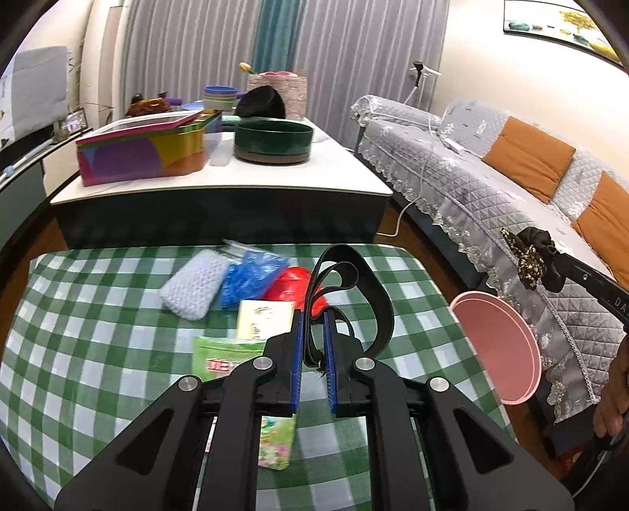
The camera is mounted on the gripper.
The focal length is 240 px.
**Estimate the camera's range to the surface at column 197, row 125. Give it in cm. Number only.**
28.3

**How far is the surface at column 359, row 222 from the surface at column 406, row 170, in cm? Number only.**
89.9

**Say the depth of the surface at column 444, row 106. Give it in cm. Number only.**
167.7

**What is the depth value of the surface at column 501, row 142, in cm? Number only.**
96.5

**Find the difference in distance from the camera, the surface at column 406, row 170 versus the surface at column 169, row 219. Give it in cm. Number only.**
79.4

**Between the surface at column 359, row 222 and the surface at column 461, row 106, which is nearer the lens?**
surface at column 359, row 222

